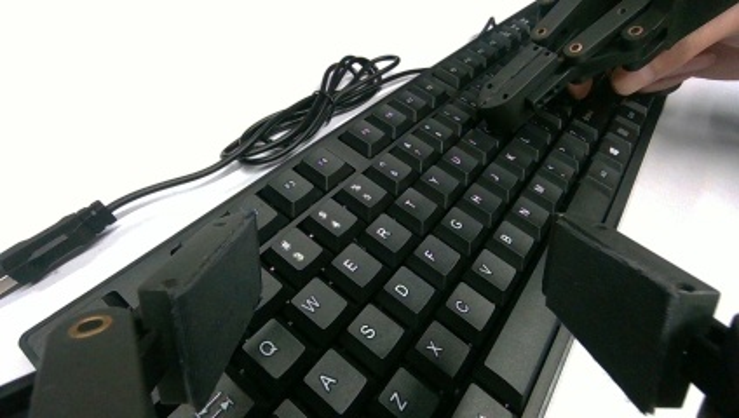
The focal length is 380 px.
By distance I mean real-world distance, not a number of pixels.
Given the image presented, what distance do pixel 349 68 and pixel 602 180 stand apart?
0.153m

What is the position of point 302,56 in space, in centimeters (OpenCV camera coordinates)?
(-4.3, -10.0, 24.9)

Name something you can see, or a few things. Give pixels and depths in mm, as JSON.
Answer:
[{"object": "USB plug", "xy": [53, 241], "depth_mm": 128}, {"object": "letter keys", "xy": [410, 288], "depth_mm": 125}]

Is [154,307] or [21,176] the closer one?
[154,307]

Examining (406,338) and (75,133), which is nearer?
(406,338)

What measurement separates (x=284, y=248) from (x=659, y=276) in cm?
10.0

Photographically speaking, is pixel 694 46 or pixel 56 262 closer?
pixel 56 262

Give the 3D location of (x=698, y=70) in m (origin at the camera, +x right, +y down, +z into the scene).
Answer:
(0.186, -0.077, 0.211)

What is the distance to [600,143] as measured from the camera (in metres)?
0.201

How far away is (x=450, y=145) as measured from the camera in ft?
0.598

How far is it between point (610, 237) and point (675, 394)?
29 millimetres

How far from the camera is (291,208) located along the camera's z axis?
14.0cm

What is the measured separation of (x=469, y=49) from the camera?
0.243 m

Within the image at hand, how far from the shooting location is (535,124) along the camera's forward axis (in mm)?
201

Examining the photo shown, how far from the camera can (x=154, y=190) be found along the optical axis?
150 mm

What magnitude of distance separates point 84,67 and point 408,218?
8.00 inches

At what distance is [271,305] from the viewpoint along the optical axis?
0.116 metres

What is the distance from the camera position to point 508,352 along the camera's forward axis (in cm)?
11.7
